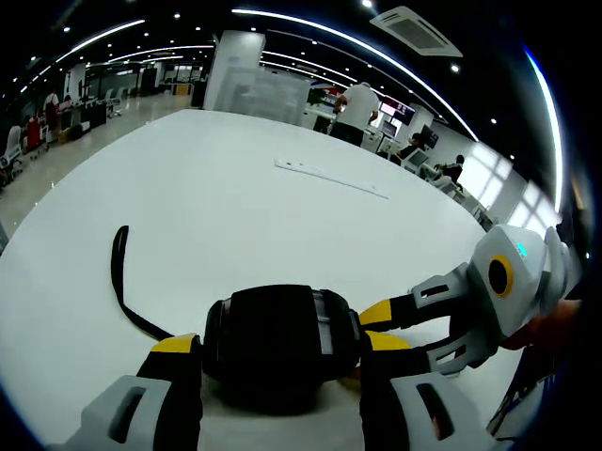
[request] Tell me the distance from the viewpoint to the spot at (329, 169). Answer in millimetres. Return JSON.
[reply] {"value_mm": 414}
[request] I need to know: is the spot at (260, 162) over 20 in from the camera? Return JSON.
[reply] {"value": false}
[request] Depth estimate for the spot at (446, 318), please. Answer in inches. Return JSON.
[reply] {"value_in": 7.5}
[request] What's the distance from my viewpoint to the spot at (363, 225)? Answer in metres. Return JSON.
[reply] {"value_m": 0.285}
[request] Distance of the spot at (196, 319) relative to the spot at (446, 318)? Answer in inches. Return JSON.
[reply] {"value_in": 11.3}
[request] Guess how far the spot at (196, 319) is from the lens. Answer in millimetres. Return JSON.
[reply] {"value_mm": 130}
